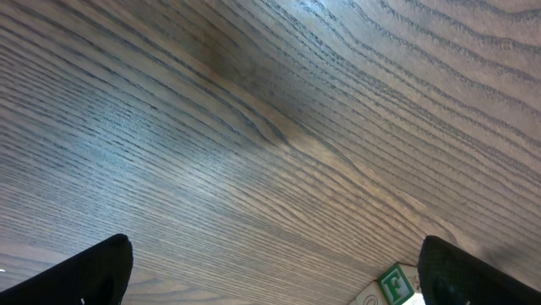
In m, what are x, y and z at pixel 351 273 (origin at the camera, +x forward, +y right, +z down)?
(0.246, 0.071, 0.108)

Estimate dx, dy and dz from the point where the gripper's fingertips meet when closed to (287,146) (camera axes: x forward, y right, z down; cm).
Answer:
(6.5, 1.0, -3.7)

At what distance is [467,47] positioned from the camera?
0.143 meters

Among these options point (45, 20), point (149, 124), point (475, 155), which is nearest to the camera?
point (45, 20)

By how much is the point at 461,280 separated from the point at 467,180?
6.42 inches

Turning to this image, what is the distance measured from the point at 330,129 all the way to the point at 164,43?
0.096m

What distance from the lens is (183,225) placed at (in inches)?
7.15

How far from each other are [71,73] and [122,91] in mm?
21

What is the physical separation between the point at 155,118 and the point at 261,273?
0.153 meters

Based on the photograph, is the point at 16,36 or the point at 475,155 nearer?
the point at 16,36

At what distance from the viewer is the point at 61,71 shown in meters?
0.120

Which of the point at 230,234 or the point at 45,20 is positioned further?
the point at 230,234

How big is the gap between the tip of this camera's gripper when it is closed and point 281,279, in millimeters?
158

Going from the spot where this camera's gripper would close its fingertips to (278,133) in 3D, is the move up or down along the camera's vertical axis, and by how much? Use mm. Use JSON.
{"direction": "up", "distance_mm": 45}

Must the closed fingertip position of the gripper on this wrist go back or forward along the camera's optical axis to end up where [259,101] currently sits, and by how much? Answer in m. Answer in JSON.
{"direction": "forward", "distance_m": 0.047}

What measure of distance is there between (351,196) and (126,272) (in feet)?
0.478

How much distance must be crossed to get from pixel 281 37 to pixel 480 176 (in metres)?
0.181

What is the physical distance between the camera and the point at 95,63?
0.394 ft

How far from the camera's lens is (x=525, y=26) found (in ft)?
0.465

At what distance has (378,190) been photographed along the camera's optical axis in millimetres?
192

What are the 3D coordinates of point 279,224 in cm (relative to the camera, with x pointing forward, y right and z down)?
(19.5, 0.5, 5.0)

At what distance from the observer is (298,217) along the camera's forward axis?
0.194 metres

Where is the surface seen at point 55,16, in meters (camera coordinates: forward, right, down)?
(0.109, -0.087, -0.055)

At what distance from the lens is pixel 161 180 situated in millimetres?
159

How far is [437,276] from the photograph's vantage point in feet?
0.259

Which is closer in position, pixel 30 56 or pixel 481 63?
pixel 30 56

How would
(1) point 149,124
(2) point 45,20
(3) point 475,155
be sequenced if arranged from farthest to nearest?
(3) point 475,155 → (1) point 149,124 → (2) point 45,20
